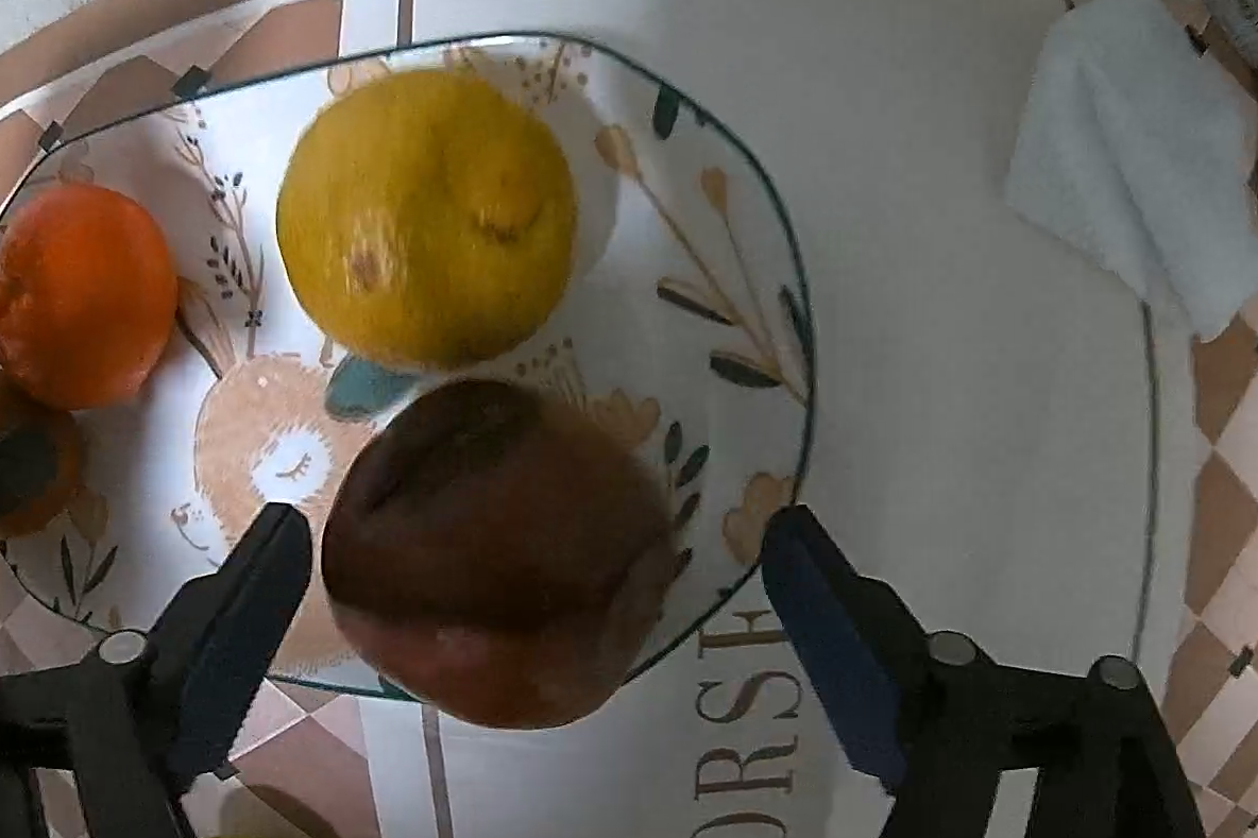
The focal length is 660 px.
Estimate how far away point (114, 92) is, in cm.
21.0
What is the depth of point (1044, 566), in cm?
13.7
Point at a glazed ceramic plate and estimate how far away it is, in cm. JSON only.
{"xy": [677, 335], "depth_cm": 15.2}
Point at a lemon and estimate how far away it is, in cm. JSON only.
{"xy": [423, 195], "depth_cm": 10.9}
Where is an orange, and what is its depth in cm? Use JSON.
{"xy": [81, 296], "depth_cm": 13.8}
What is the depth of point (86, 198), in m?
0.15
